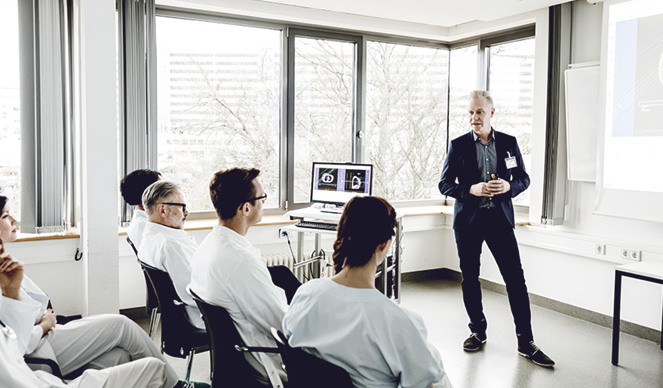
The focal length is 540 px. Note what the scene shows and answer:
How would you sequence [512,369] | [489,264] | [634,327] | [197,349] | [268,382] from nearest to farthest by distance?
[268,382] < [197,349] < [512,369] < [634,327] < [489,264]

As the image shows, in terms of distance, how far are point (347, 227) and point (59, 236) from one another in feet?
9.68

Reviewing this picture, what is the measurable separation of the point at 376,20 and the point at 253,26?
1.25m

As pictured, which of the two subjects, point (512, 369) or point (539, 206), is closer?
point (512, 369)

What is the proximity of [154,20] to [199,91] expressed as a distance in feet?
2.35

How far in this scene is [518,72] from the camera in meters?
5.25

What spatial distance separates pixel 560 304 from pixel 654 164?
1430 mm

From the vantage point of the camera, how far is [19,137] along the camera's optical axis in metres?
3.96

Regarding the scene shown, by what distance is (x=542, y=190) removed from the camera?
4695 mm

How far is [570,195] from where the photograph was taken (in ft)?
15.0

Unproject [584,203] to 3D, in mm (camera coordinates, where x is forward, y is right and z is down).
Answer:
(4487, 2062, 78)

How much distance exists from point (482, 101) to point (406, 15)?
1.93m

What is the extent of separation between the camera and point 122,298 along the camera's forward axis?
4.20 meters

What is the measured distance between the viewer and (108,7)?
3501mm

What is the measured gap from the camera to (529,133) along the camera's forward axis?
202 inches

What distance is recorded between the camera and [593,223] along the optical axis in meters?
4.42

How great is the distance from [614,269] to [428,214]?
5.93 feet

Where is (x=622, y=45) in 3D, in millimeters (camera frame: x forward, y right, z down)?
(3983, 2098, -1068)

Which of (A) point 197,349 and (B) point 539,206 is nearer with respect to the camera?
(A) point 197,349

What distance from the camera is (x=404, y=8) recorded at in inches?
194

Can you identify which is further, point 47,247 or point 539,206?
point 539,206

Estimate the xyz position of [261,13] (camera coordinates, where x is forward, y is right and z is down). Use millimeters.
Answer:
(4723, -613, -1569)

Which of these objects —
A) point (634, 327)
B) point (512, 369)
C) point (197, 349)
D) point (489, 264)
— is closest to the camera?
point (197, 349)
